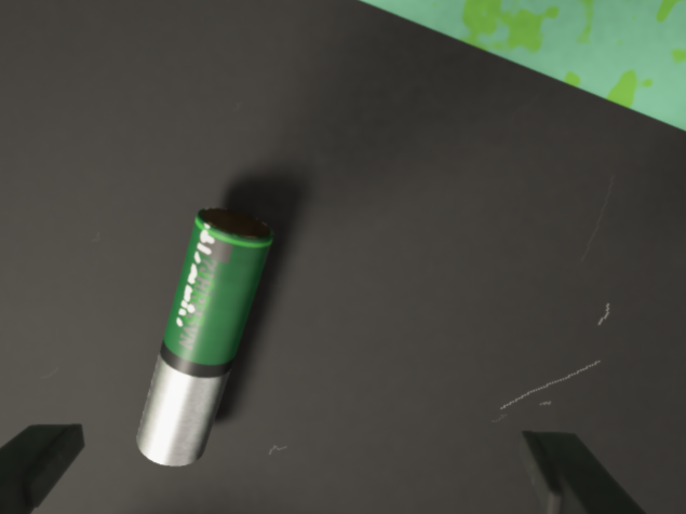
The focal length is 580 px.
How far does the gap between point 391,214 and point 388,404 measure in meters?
0.054

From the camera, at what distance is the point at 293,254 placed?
14.8cm

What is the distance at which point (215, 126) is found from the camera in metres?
0.138

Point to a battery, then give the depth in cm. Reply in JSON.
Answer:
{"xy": [202, 334], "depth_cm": 13.5}

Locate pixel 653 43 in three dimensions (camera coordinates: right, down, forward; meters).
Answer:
(0.068, -0.047, 0.130)

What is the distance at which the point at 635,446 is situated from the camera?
16.1 cm

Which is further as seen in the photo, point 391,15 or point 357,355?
point 357,355

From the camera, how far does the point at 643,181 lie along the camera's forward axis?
13.9cm

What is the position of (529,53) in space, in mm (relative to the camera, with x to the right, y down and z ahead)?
(42, -46, 131)

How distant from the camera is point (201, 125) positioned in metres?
0.138

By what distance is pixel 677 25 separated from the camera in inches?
5.05

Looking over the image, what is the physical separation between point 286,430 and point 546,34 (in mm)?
120

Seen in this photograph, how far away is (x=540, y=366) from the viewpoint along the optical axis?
6.09 inches

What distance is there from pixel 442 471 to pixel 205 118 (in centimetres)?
11.6

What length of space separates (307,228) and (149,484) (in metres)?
0.093

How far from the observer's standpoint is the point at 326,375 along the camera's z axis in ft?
0.518

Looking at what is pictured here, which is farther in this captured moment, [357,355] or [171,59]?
[357,355]
